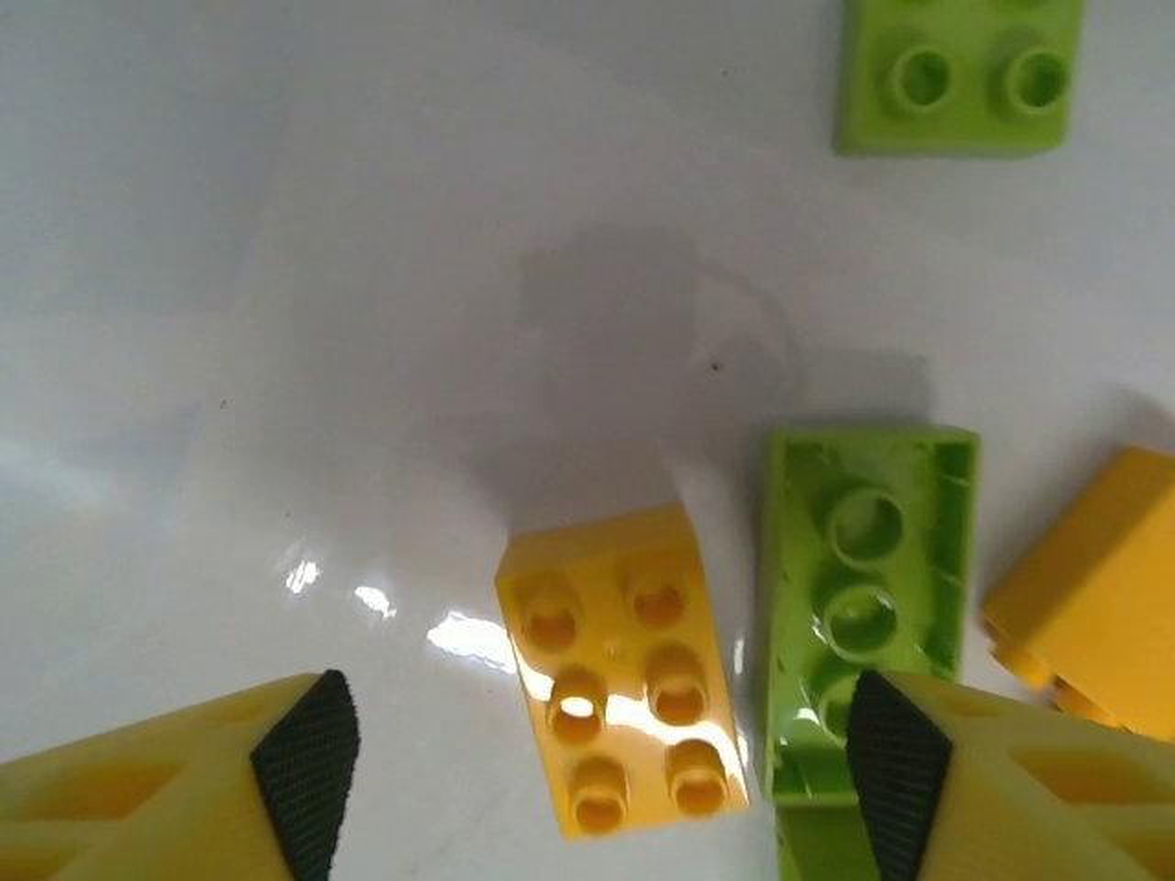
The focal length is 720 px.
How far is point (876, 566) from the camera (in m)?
0.12
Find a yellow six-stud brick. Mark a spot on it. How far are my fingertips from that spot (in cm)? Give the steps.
Where the fingertips would meet: at (600, 708), depth ≈ 9.4 cm
Yellow six-stud brick: at (625, 689), depth ≈ 11.3 cm
Forward = object depth - fingertip depth = 11.3 - 9.4 = 1.9 cm
Right of the fingertips ≈ 0.4 cm
Down from the fingertips ≈ 0.4 cm
Straight-line distance = √(forward² + right² + down²) = √(1.9² + 0.4² + 0.4²) = 2.0 cm
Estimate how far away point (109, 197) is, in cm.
11.8
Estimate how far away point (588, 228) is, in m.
0.12
